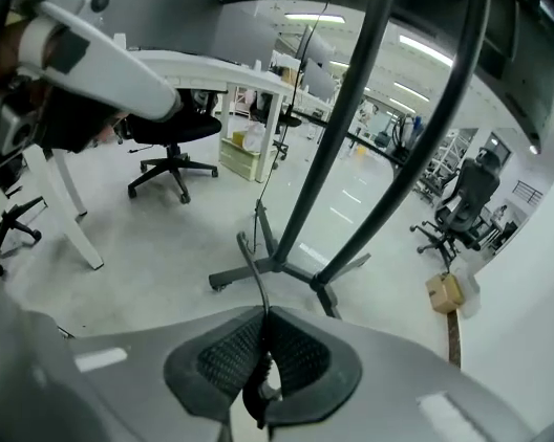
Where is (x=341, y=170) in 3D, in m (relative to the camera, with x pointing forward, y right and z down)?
(2.265, 0.974, -0.772)

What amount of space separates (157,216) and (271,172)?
41.31 inches

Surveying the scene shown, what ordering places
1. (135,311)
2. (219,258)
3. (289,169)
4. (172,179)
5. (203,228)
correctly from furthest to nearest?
(289,169) > (172,179) > (203,228) > (219,258) > (135,311)

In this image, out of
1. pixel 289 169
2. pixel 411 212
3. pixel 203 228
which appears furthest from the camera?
pixel 411 212

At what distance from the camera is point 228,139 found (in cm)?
120.9

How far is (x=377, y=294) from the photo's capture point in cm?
77.1

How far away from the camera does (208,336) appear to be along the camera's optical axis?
0.179ft

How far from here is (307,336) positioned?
0.203 feet

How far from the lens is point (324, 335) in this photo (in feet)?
0.195

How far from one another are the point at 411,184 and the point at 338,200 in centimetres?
119.6

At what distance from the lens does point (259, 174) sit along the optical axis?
1.220 meters

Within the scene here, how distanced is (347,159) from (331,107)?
5.469ft

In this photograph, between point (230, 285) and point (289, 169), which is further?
point (289, 169)

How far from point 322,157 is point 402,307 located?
1.014m

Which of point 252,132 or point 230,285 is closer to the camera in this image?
point 230,285

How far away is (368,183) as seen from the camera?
7.265ft

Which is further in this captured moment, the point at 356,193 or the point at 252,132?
the point at 356,193

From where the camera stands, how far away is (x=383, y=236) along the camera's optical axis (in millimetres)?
1257

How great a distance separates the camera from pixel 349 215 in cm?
132.8

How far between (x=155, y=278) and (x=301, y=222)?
600 mm

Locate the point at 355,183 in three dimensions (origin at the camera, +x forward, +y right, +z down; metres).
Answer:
(1.999, 1.049, -0.506)

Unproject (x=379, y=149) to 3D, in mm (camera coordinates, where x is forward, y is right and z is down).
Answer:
(336, 250, -177)

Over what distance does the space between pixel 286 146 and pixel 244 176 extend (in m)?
1.049
